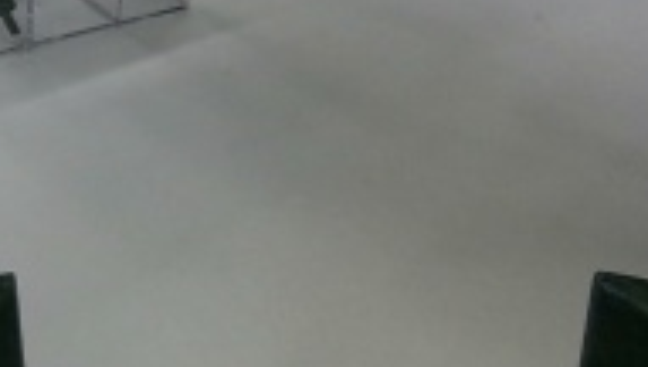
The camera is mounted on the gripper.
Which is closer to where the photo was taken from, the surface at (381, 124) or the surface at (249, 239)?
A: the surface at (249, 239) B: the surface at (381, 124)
A
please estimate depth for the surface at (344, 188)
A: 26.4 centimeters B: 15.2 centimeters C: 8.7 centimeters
A
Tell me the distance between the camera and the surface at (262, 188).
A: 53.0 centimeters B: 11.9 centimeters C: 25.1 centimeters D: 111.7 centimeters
C
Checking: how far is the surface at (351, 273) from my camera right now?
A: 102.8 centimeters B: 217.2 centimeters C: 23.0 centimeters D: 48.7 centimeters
C
